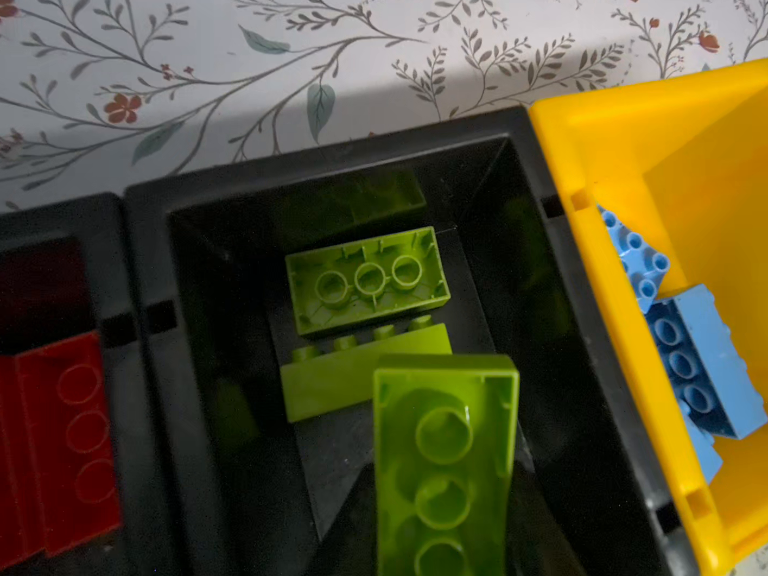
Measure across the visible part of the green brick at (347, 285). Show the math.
Actual span ≈ 6.3 cm
Edge pixels: (291, 297), (441, 265)
Apparent span = sqrt((441 - 291)^2 + (297 - 265)^2) = 153 px
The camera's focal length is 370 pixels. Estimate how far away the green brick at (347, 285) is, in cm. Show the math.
Distance from the camera = focal length * actual span / apparent span = 370 * 6.3 / 153 = 15.2 cm
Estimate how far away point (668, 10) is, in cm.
25.2
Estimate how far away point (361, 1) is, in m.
0.211
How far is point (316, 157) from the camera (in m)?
0.105
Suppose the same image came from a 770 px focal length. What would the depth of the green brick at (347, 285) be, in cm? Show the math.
Distance from the camera = focal length * actual span / apparent span = 770 * 6.3 / 153 = 31.7 cm
